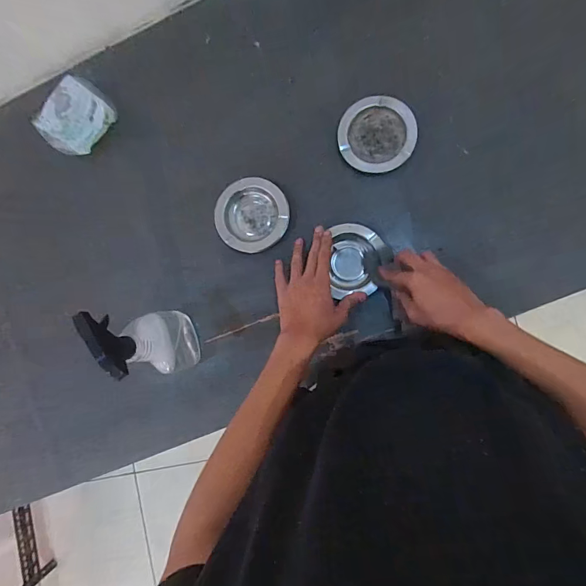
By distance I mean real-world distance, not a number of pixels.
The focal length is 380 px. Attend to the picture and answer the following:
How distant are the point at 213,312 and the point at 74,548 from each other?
55.23 inches

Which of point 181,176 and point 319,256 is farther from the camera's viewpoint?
point 181,176

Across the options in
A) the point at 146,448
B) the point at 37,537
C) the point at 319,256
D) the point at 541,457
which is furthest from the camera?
the point at 37,537

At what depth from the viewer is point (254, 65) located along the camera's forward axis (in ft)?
2.212

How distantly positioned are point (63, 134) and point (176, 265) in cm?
28.0

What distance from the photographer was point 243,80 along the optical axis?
0.679 meters

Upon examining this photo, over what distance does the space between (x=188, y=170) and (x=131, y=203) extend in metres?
0.112

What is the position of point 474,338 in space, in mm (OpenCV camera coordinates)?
(212, 53, 443)

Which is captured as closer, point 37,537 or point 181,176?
point 181,176

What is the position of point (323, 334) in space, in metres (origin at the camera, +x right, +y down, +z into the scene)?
(0.043, 0.057, 0.532)

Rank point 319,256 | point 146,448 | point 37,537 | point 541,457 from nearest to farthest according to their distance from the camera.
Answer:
point 541,457
point 319,256
point 146,448
point 37,537

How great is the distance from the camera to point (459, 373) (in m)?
0.432

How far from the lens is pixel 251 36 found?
2.182ft

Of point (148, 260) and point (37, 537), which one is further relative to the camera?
point (37, 537)

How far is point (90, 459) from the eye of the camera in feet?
2.114

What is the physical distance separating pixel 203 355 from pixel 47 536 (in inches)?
51.69

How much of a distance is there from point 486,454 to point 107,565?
169.6cm

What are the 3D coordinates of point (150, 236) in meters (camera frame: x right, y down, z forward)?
(-0.244, -0.097, 0.653)

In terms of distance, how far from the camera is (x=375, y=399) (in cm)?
45.4

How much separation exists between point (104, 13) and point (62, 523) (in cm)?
161.6

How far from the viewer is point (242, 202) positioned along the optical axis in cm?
62.7

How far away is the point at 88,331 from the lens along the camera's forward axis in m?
0.442

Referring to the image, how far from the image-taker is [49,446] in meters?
0.665
